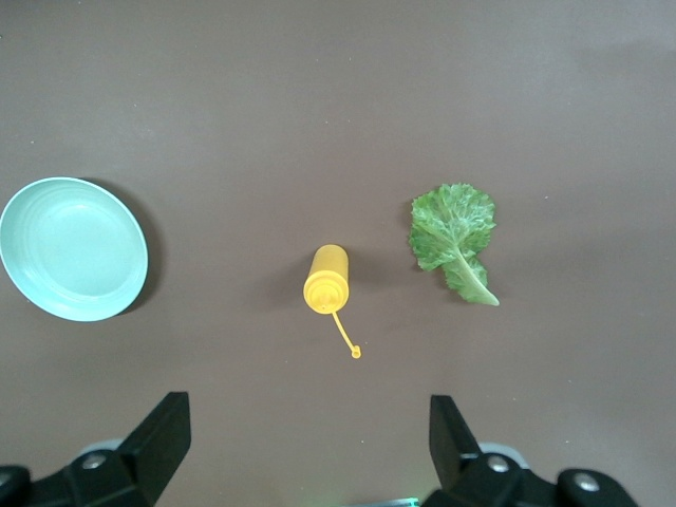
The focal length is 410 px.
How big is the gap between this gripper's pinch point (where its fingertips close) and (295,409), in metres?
0.497

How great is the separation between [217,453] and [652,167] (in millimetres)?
749

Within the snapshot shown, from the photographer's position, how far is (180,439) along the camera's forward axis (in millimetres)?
142

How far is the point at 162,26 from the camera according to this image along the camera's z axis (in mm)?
489

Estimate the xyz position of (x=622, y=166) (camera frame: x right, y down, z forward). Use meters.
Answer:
(0.363, -0.114, 0.521)

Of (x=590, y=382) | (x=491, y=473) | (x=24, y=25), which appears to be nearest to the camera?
(x=491, y=473)

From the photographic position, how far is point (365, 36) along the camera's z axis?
487 mm

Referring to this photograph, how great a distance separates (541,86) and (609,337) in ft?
1.202

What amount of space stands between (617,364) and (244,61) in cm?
66.6

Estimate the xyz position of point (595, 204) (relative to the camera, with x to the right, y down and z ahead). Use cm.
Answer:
(33.5, -6.7, 53.4)

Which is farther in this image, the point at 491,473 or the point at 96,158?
the point at 96,158

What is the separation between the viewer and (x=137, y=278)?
0.557 m

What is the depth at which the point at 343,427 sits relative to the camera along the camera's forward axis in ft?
2.073

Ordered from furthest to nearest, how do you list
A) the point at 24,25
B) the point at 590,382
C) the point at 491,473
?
the point at 590,382 → the point at 24,25 → the point at 491,473

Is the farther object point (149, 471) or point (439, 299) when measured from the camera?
point (439, 299)

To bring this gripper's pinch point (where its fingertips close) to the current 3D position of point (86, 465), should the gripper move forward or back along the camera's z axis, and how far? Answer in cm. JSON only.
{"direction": "back", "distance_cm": 6.1}

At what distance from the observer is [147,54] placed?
1.631 feet

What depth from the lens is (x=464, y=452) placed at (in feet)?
0.369

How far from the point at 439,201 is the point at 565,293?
22.7cm

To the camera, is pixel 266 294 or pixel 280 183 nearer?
pixel 280 183

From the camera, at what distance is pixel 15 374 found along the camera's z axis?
24.41 inches

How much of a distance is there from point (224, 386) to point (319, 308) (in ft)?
0.946

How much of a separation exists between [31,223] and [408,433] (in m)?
0.620

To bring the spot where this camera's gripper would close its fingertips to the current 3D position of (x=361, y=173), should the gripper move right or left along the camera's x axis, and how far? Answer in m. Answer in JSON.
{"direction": "right", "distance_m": 0.038}

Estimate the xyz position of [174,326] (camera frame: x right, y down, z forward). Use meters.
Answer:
(-0.242, 0.104, 0.593)

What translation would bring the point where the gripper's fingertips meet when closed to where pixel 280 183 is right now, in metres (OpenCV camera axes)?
(-0.068, -0.154, 0.371)

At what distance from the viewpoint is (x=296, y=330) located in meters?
0.590
